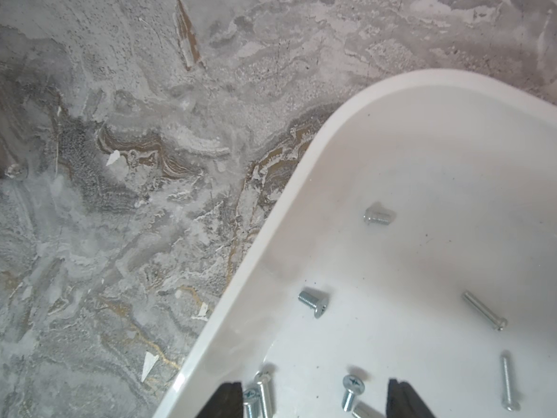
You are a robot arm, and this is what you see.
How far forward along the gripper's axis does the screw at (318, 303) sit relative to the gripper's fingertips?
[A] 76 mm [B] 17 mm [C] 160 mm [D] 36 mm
[A]
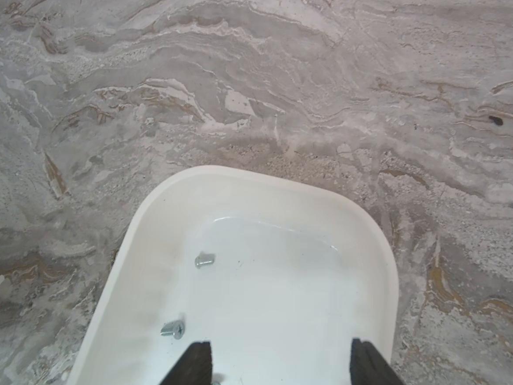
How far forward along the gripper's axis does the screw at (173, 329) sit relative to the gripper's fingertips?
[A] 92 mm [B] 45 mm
[A]
